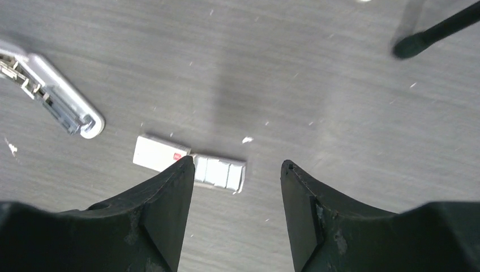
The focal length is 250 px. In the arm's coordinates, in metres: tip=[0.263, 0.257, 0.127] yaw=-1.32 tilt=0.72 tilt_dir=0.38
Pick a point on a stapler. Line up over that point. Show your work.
Stapler: at (25, 67)
Going straight down, the gripper lands at: (250, 134)
Gap right in the picture ~ -0.217 m
Gap up in the picture ~ 0.068 m
Picture right, in the arm's axes = (cos(yaw), sin(yaw)) = (cos(-1.32), sin(-1.32)) = (0.248, -0.969)
Picture up, in the arm's axes = (-sin(yaw), cos(yaw)) = (0.969, 0.248)
Move = gap right * picture right + gap up * picture up = -0.217 * (0.248, -0.969) + 0.068 * (0.969, 0.248) = (0.012, 0.227) m
Goal = tip + move = (0.263, 0.257) + (0.012, 0.227) = (0.275, 0.484) m
Length of the move = sqrt(0.012**2 + 0.227**2) = 0.227 m
Already lined up (within 0.02 m)? 0.227 >= 0.02, so no
